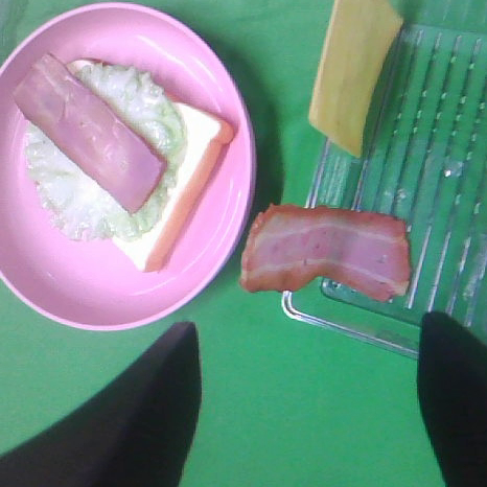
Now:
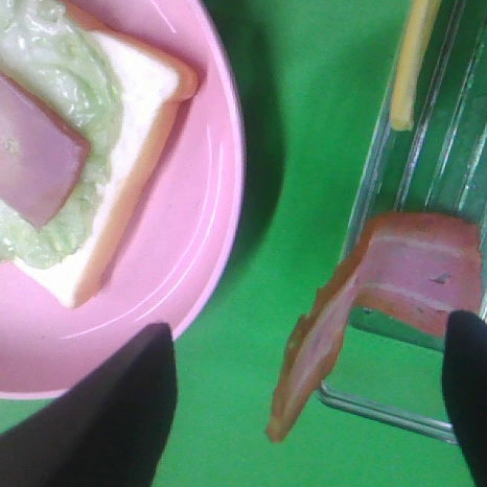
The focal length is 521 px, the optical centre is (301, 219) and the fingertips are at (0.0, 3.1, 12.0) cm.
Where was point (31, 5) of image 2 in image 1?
[146, 88]
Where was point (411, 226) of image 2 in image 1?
[359, 220]
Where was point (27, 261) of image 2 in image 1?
[120, 237]
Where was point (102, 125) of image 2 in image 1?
[175, 152]
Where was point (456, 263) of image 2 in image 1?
[391, 248]
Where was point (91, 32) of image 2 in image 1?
[175, 102]
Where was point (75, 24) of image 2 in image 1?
[167, 98]
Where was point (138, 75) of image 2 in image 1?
[198, 125]
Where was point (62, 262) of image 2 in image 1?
[141, 238]
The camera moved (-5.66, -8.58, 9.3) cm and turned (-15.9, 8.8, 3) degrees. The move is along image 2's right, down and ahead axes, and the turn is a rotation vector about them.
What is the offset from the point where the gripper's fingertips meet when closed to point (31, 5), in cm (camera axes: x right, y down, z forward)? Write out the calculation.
Match in image 1: (146, 88)
Lens distortion: small
Without the rotation = (146, 88) rotated by (15.9, -8.8, -3) degrees = (15, -85)
Disparity in y = -85 - 5 = -90 px
Pixels from centre = -85 - 219 = -304 px
Depth = (focal length · move down - pixels from centre · move ahead) / disparity = (521 · (-8.58) - (-304) · 9.3) / (-90) = (-4470.18 - (-2827.2)) / (-90) = -1642.98 / (-90) = 18.3 cm
Right of the camera ≈ -9.4 cm
Down from the camera ≈ -7.4 cm
From the fingertips = (right, down, depth) - fingertips = (-9.4, -7.4, 18.3) - (0.0, 3.1, 12.0) = (-9.4, -10.5, 6.3) cm
If I closed now, would that point be between the fingertips? no
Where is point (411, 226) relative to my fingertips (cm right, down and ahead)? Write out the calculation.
Match in image 1: (359, 220)
Lens distortion: small
Without the rotation = (359, 220) rotated by (15.9, -8.8, -3) degrees = (275, 71)
Disparity in y = 71 - 226 = -155 px
Pixels from centre = 71 - 219 = -148 px
Depth = (focal length · move down - pixels from centre · move ahead) / disparity = (521 · (-8.58) - (-148) · 9.3) / (-155) = (-4470.18 - (-1376.4)) / (-155) = -3093.78 / (-155) = 20.0 cm
Right of the camera = (x - centre x) · depth / focal length = (411 - 301) · 20.0 / 521 = 4.2 cm
Down from the camera = (y - centre y) · depth / focal length = (226 - 219) · 20.0 / 521 = 0.3 cm
From the fingertips = (right, down, depth) - fingertips = (4.2, 0.3, 20.0) - (0.0, 3.1, 12.0) = (4.2, -2.8, 8.0) cm
If I closed now, would that point be between the fingertips? no
